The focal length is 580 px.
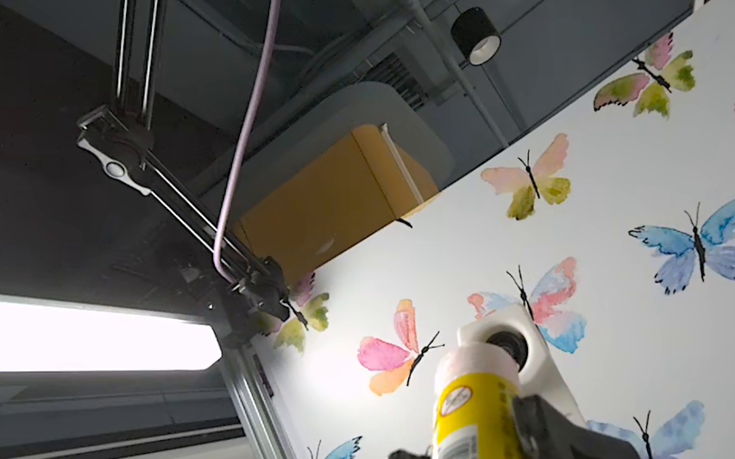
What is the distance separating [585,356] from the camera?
65.1 cm

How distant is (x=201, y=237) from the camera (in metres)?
0.699

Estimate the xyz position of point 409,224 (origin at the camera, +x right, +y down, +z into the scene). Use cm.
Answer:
(6.2, -0.4, 78.0)

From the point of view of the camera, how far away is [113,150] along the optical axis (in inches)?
23.92

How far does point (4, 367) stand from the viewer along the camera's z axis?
0.535 m

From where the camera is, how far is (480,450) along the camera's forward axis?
0.385 ft

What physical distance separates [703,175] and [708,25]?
0.174 meters

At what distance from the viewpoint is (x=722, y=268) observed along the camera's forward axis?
1.965 feet

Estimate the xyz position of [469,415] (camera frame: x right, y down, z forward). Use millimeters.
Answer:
(24, 41, 130)

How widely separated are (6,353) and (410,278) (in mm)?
419

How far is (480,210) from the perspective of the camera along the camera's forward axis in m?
0.748

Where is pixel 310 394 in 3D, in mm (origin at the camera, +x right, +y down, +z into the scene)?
(-67, 202, 763)

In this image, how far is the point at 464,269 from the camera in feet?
2.418

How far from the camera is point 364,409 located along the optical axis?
0.735 m
